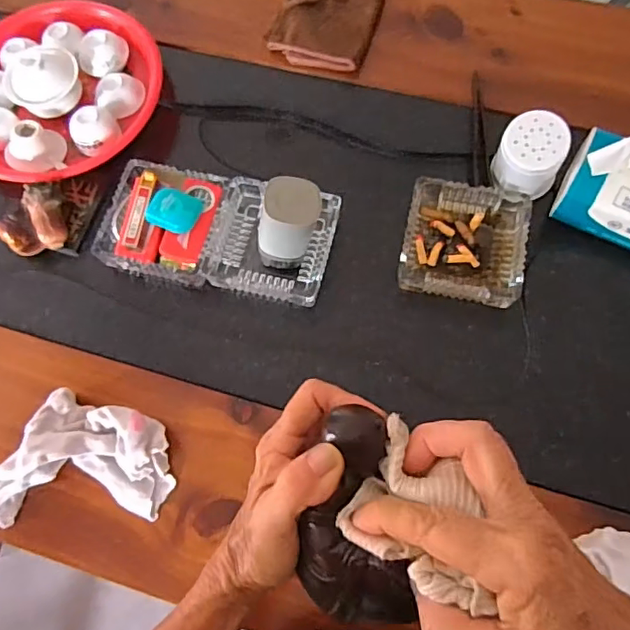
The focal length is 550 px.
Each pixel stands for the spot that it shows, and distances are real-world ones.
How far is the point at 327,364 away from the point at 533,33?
1.566ft

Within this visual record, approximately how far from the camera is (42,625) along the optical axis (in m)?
1.172

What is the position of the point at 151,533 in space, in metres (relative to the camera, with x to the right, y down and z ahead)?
(-0.150, 0.200, 0.510)

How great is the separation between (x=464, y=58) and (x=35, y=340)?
1.931 ft

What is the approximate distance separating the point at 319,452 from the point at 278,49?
0.567 metres

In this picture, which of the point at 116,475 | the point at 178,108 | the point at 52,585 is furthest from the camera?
the point at 52,585

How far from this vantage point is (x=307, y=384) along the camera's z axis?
31.8cm

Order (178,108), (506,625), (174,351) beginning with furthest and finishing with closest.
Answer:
(178,108) > (174,351) > (506,625)

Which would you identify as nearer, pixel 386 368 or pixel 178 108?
pixel 386 368

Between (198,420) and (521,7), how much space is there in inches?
24.33

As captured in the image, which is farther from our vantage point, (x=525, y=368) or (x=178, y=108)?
(x=178, y=108)

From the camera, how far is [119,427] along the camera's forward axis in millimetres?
509

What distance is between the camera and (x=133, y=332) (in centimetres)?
59.8

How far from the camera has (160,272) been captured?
1.917 ft

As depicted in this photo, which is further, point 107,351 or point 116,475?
point 107,351

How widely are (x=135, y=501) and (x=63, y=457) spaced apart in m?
0.076

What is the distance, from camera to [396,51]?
0.672 m

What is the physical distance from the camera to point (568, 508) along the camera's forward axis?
503mm

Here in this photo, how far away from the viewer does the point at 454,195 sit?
0.594m

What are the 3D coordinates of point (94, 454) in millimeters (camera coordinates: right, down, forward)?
(-204, 129, 514)

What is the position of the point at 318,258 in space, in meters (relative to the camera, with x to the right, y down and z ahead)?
(0.003, -0.060, 0.593)

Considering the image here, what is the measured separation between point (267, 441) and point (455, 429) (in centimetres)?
10.6

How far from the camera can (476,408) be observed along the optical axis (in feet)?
1.733
